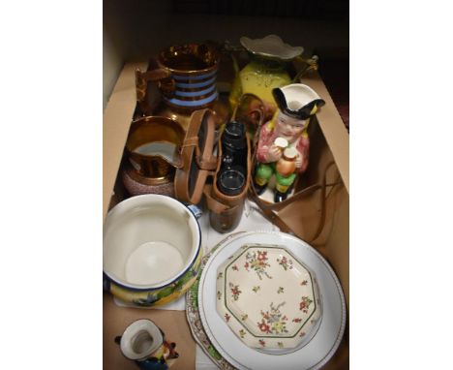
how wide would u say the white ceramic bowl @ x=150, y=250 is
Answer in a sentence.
It measures about 18.9 centimeters.
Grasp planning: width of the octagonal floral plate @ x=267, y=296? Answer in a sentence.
It measures about 19.2 centimeters.
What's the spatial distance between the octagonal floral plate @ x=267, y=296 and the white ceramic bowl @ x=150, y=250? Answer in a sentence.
I get 22.2 centimeters.
